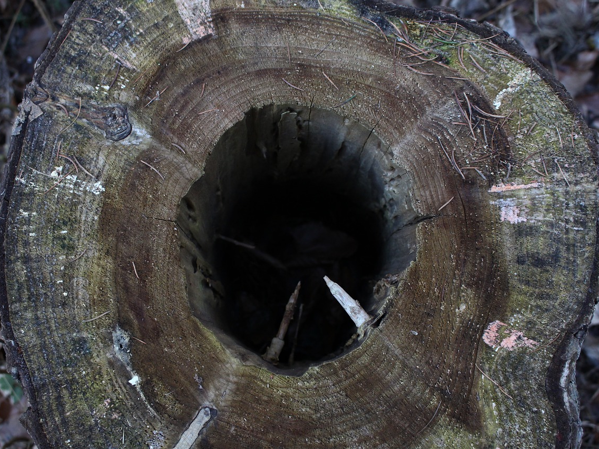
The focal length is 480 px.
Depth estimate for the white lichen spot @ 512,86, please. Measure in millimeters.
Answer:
373 mm
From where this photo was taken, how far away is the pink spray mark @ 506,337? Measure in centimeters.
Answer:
34.5 cm
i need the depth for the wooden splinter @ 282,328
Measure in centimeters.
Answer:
40.1 cm
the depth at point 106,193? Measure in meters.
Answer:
0.348 m
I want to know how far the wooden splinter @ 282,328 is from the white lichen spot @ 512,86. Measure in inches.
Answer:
10.4 in
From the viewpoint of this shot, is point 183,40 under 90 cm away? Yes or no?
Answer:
yes
